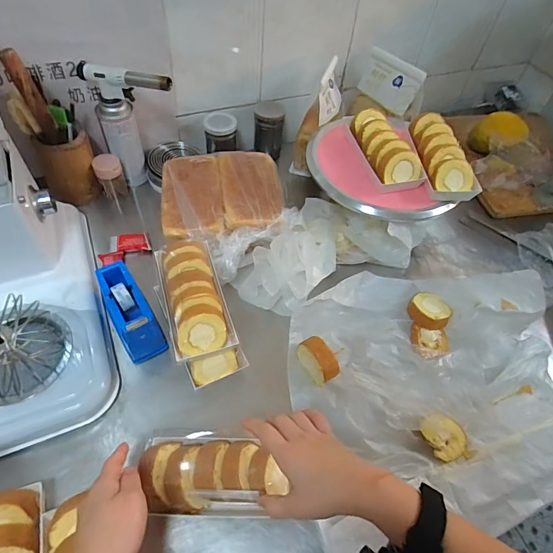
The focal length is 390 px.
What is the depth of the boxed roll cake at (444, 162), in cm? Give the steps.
Edge pixels: (420, 115), (461, 201)
Actual span ≈ 17.0 cm
Span in pixels = √((461 - 420)² + (201 - 115)²) = 95 px
Distance from the camera = focal length · actual span / span in pixels = 390 · 17.0 / 95 = 69.8 cm
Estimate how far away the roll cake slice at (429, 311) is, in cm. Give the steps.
Edge pixels: (407, 311), (452, 311)
Actual span ≈ 7.6 cm
Span in pixels = 452 - 407 = 45 px
Distance from the camera = focal length · actual span / span in pixels = 390 · 7.6 / 45 = 65.9 cm
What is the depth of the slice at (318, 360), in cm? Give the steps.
Edge pixels: (304, 339), (332, 379)
Actual span ≈ 7.3 cm
Span in pixels = √((332 - 304)² + (379 - 339)²) = 49 px
Distance from the camera = focal length · actual span / span in pixels = 390 · 7.3 / 49 = 58.1 cm
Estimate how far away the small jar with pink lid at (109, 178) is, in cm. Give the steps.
Edge pixels: (103, 153), (115, 197)
Actual span ≈ 9.1 cm
Span in pixels = √((115 - 103)² + (197 - 153)²) = 46 px
Distance from the camera = focal length · actual span / span in pixels = 390 · 9.1 / 46 = 77.2 cm
